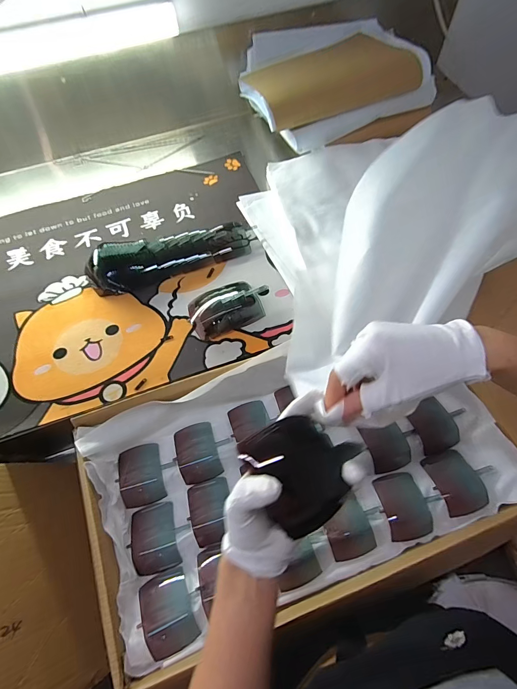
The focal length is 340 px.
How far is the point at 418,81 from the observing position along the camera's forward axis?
0.681 m

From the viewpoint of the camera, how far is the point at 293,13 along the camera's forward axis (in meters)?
0.728

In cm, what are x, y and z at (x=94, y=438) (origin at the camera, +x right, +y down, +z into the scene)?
(-23.9, 13.7, 49.8)

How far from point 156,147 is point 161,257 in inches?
13.85

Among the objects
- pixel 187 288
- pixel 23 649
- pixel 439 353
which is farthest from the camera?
pixel 187 288

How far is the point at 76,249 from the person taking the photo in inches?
26.17

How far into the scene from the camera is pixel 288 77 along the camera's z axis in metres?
0.709

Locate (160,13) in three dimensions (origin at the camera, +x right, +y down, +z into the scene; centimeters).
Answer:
(-18.6, -62.6, 64.5)

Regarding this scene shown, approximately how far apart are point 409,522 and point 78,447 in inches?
18.90

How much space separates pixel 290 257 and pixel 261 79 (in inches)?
17.14

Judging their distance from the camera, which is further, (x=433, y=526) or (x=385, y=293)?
(x=433, y=526)

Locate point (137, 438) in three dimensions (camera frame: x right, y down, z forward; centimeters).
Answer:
(-18.8, 14.6, 53.1)

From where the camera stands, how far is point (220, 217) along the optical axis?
69.5 centimetres

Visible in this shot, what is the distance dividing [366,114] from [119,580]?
3.004ft

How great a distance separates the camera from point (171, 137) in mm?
809

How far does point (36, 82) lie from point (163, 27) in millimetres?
274

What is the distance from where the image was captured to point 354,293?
16.95 inches

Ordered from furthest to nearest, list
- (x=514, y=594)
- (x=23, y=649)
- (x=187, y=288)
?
(x=514, y=594), (x=187, y=288), (x=23, y=649)

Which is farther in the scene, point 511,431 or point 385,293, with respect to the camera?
point 511,431

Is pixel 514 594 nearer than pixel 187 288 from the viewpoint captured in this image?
No

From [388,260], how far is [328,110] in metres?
0.459

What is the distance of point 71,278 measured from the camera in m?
0.636

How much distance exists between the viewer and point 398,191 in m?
0.492
